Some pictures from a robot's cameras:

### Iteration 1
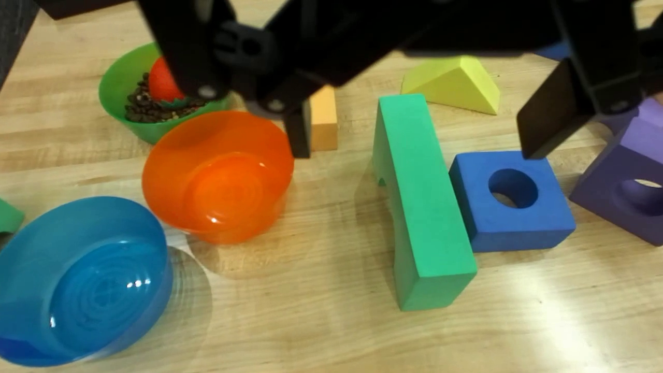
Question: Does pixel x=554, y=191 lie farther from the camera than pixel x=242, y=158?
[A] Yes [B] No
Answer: [B] No

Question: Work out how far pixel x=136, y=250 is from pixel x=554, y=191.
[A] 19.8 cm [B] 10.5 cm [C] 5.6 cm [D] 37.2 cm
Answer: [D] 37.2 cm

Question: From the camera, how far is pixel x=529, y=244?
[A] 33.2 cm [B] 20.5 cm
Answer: [A] 33.2 cm


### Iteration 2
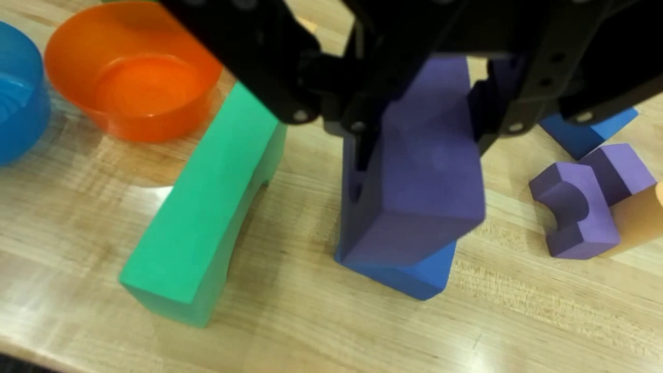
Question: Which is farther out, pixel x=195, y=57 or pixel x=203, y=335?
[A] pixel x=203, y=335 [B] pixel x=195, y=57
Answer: [B] pixel x=195, y=57

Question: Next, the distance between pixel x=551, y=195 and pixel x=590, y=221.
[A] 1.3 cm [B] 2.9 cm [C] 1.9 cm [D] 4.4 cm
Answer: [D] 4.4 cm


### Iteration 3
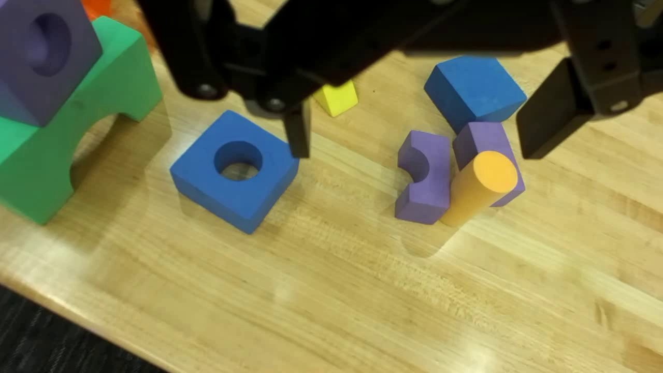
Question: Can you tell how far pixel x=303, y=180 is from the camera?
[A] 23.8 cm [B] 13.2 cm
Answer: [A] 23.8 cm

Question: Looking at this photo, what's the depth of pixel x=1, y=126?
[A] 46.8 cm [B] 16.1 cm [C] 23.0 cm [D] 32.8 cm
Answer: [B] 16.1 cm

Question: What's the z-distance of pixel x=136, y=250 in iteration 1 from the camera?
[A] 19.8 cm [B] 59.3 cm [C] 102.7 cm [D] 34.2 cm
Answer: [D] 34.2 cm

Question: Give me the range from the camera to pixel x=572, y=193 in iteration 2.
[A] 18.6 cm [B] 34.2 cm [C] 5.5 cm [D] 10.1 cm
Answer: [B] 34.2 cm

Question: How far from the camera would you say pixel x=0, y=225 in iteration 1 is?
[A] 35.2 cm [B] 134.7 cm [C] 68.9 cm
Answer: [A] 35.2 cm

